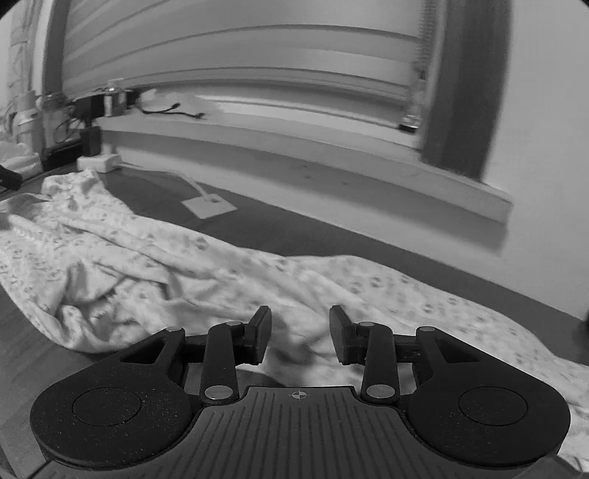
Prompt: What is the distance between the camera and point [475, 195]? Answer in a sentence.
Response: The depth of point [475, 195] is 0.240m.

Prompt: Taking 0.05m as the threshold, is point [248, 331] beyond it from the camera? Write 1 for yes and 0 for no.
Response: 1

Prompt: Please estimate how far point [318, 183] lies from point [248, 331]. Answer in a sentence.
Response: From point [318, 183] to point [248, 331] it is 0.287m.

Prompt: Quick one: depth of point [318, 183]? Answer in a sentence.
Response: The distance from the camera to point [318, 183] is 0.358m.

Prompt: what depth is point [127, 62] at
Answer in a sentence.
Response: The distance between the lens and point [127, 62] is 0.515m.

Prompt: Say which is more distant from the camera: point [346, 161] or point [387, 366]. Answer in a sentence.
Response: Comparing point [387, 366] and point [346, 161], the more distant object is point [346, 161].

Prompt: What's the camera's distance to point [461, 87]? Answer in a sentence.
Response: The depth of point [461, 87] is 0.219m.

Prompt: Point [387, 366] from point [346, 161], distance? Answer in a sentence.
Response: The vector from point [387, 366] to point [346, 161] has a length of 0.256m.

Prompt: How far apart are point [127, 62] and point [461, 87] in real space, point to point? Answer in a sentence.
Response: In the real scene, point [127, 62] and point [461, 87] are separated by 0.762m, point to point.

